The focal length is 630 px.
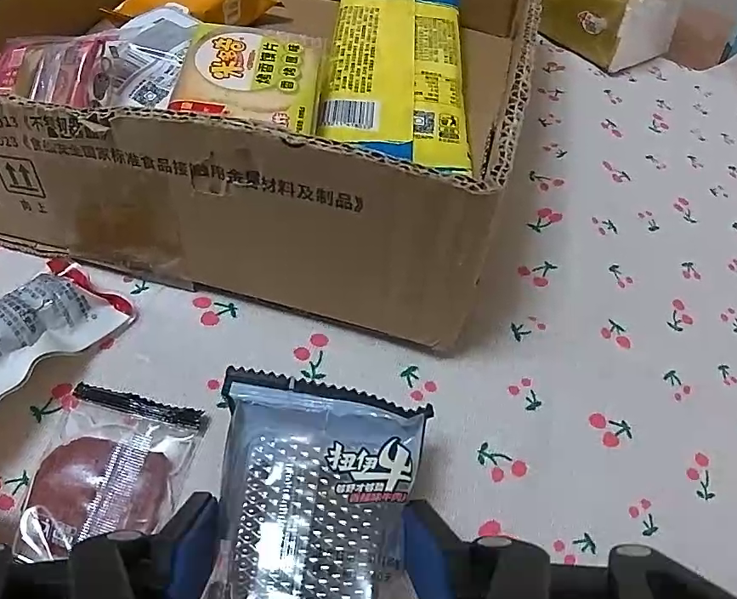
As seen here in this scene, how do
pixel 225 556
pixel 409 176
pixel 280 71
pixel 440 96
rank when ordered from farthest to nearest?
pixel 440 96 → pixel 280 71 → pixel 409 176 → pixel 225 556

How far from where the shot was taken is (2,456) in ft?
0.60

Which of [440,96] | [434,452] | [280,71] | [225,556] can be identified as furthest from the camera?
[440,96]

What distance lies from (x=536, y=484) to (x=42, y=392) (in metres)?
0.17

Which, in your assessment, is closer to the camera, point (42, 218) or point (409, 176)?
point (409, 176)

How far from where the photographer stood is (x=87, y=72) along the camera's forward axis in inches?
9.31

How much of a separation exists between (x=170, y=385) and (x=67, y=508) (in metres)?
0.06

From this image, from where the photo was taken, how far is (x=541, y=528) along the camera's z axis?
18.9cm

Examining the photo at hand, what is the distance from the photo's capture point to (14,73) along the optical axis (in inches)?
9.30

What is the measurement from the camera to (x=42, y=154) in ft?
0.63

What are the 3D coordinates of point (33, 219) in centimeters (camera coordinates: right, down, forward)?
(-12.9, -3.4, 22.1)

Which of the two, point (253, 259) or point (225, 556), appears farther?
point (253, 259)

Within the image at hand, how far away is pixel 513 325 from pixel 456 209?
0.08 meters

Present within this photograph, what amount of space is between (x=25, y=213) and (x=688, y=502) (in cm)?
27.2

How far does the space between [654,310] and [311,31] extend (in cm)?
24.0

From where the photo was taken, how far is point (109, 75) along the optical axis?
24.8cm

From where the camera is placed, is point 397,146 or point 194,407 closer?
point 194,407

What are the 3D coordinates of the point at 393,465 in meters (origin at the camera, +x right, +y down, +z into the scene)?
(0.006, 0.039, 0.147)

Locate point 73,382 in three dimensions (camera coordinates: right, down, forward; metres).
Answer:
(-0.104, 0.028, 0.205)

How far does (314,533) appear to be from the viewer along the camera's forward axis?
5.39 inches

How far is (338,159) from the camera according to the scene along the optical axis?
168 millimetres

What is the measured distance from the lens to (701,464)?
0.21 m

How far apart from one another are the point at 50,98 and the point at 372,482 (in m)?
0.20
